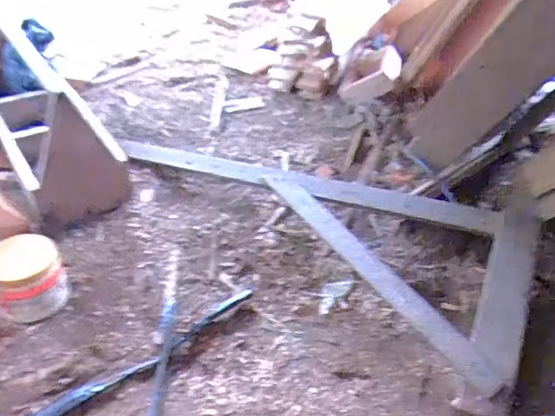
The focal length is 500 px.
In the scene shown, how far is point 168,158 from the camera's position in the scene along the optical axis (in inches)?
40.12

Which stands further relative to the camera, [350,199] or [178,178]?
[178,178]

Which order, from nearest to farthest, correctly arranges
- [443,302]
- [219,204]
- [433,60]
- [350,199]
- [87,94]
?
[443,302]
[350,199]
[219,204]
[433,60]
[87,94]

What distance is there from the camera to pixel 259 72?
51.68 inches

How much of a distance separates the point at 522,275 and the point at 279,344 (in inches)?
15.32

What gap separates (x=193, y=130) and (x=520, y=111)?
664 millimetres

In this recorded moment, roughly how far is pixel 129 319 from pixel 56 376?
0.127 m

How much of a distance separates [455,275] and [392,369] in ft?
0.655

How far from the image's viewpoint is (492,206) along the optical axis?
874 millimetres

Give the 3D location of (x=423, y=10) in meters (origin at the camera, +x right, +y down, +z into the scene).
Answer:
(0.349, -0.472, 1.196)

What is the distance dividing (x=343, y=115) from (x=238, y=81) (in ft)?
1.083

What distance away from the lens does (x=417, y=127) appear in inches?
39.47

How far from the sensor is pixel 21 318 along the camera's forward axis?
75.5 centimetres

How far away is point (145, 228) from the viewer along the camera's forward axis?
0.903 meters

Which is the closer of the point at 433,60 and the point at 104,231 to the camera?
the point at 104,231

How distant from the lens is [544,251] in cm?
77.2

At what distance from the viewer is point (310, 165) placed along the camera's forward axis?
102.0cm

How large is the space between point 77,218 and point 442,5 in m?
0.908

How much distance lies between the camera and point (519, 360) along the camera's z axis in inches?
25.21

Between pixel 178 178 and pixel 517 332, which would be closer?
pixel 517 332

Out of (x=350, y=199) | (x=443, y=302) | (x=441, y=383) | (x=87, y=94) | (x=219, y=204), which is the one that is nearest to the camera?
(x=441, y=383)

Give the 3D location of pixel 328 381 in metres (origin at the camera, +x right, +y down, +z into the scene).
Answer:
(0.070, 0.241, 0.688)

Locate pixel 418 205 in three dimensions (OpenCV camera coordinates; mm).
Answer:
(233, -4, 821)
